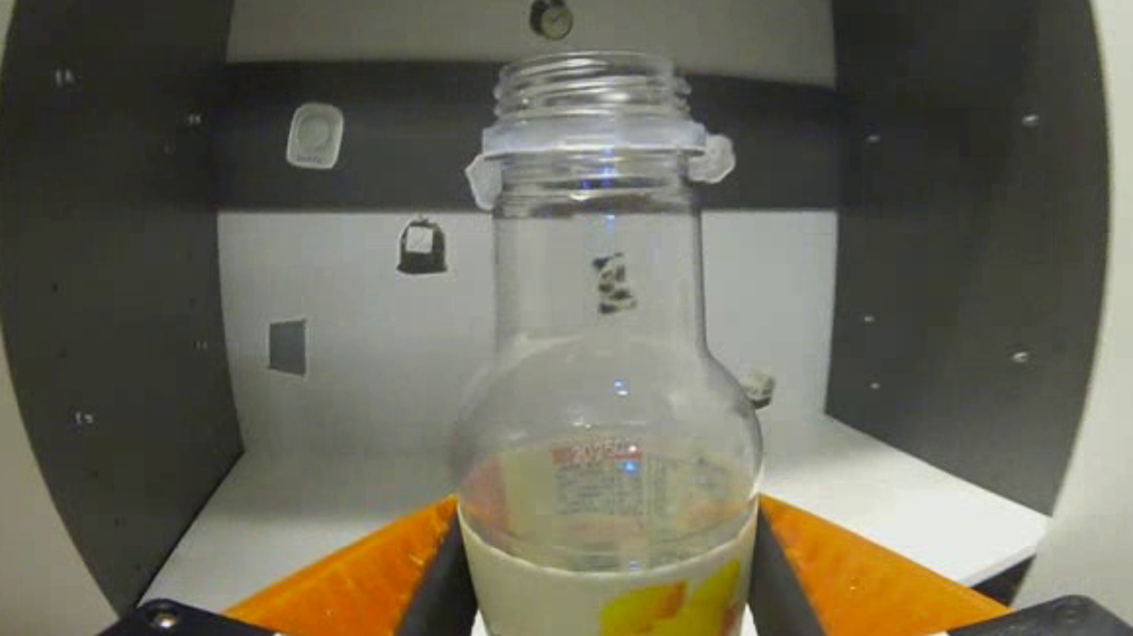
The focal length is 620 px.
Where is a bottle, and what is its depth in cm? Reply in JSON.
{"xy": [609, 435], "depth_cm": 9.7}
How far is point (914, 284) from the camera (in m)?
0.412
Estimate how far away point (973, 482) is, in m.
0.332
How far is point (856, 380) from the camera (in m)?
0.472
